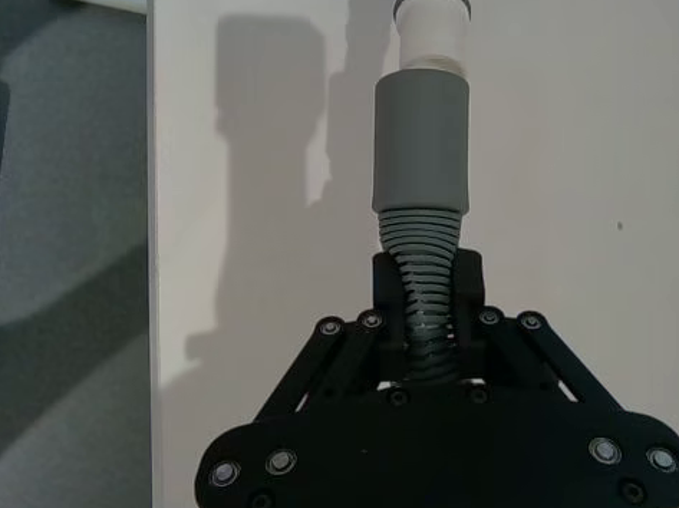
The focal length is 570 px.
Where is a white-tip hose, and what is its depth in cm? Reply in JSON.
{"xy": [432, 17], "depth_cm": 17.8}
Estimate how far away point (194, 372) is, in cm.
24.0
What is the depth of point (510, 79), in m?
0.39
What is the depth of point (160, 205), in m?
0.26
